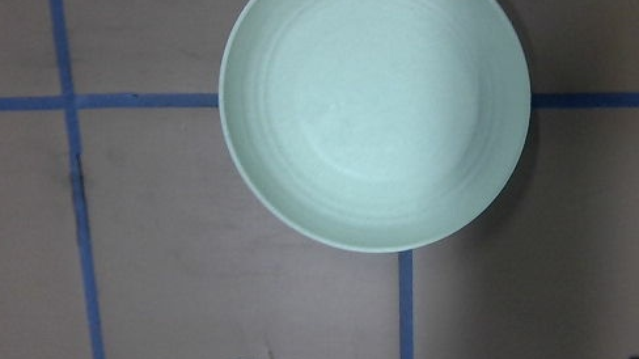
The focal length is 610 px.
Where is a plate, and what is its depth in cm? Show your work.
Pixel: (375, 83)
Endpoints: (220, 96), (529, 96)
Apparent size = 529 − 220 = 309 px
True size ≈ 19.9 cm
Depth = focal length × true size / apparent size = 610 × 19.9 / 309 = 39.3 cm
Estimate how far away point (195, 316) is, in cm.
45.9
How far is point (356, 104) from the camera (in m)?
0.411
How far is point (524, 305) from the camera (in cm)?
43.0
